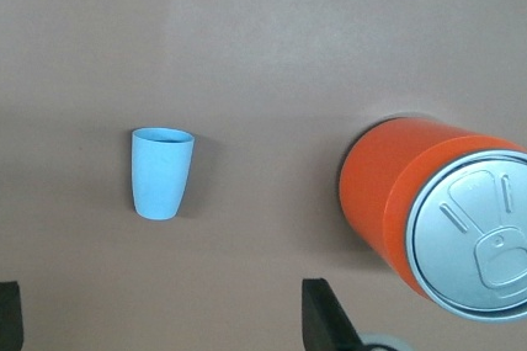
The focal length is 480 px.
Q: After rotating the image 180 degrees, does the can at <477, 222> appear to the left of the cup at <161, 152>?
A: yes
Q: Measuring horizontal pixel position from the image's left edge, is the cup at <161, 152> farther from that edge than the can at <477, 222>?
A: no
